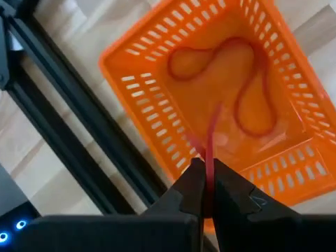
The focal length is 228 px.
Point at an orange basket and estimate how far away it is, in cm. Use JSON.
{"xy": [296, 119], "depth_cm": 18.1}
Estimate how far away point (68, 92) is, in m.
0.222
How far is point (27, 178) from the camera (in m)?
0.294
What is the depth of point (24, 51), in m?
0.227
